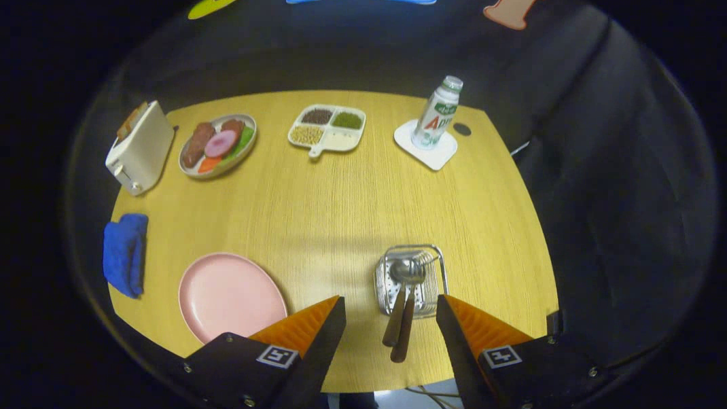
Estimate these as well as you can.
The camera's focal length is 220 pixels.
The food dish near (219, 145) further away than the pink plate near (227, 295)? (yes/no) Answer: yes
Could you estimate how far the wooden tabletop near (336, 199) is from the camera in mm? Number only. Answer: 408
The bottle near (437, 112) — depth in mm? Number only. Answer: 389
please estimate depth for the spot at pixel (454, 119)
(Unit: mm) Number only. Answer: 608
how about the spot at pixel (375, 353), is it farther than 200 millimeters from the camera
(yes/no) Answer: yes
distance camera the spot at pixel (494, 342)
(Unit: mm) Number only. Answer: 70
I'm wondering how far the food dish near (219, 145) is from the pink plate near (227, 295). (Unit: mm) Number only. Answer: 362
Measure the bottle near (437, 112) to the spot at pixel (411, 217), straight line. (Unit: mm) Number only. Answer: 244
